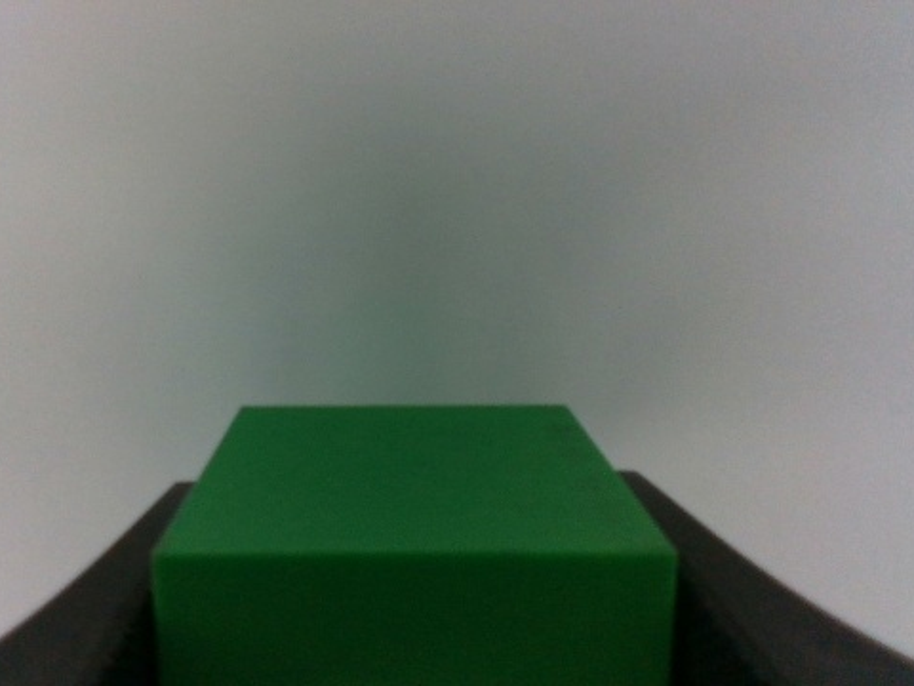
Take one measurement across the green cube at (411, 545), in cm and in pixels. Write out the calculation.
Physical size ≈ 5.4 cm
Opposite edges: (158, 545), (669, 545)
Size in pixels = 669 − 158 = 511 px
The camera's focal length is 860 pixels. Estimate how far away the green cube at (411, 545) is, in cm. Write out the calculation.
Distance = focal length × physical size ÷ size in pixels = 860 × 5.4 ÷ 511 = 9.1 cm
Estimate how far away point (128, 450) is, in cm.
18.8
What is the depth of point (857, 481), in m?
0.18
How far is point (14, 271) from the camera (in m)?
0.18
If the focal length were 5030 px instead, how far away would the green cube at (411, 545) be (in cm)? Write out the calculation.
Distance = focal length × physical size ÷ size in pixels = 5030 × 5.4 ÷ 511 = 53.2 cm
